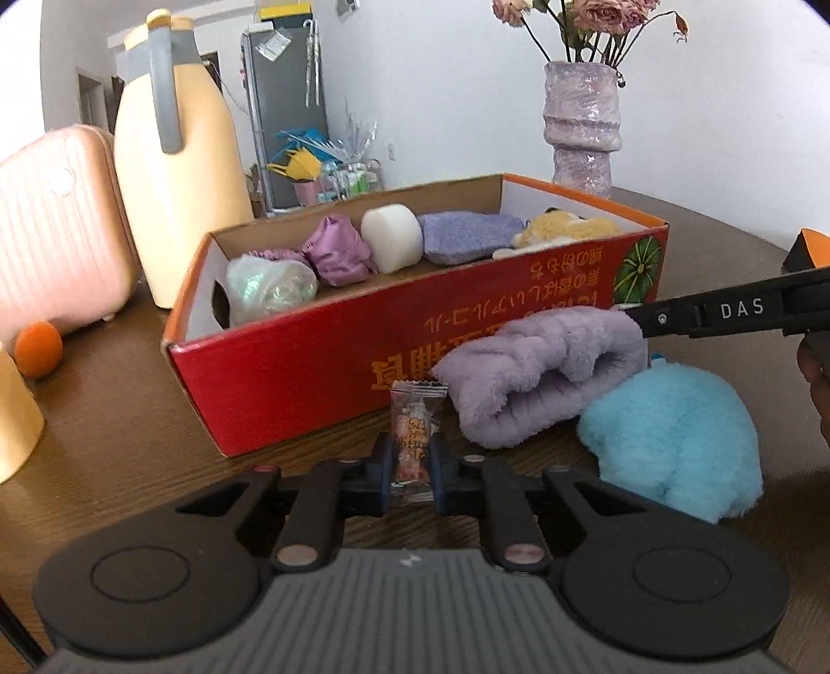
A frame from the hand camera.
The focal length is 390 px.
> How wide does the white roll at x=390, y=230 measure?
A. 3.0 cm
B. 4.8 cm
B.
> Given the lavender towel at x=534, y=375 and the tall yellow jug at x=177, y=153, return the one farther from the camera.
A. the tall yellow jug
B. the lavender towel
A.
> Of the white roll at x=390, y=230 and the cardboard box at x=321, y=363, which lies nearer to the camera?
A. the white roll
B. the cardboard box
B.
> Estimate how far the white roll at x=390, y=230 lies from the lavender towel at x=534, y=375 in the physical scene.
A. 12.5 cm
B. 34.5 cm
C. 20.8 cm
C.
